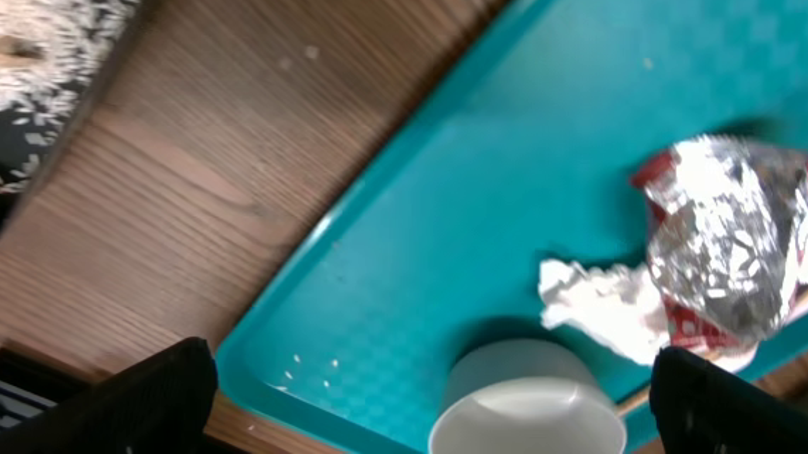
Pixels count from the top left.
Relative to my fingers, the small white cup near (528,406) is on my right.
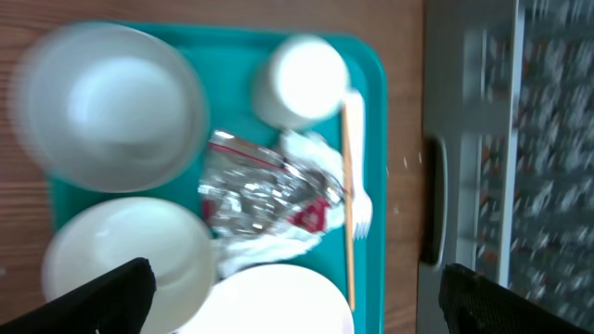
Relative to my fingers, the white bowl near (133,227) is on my left.
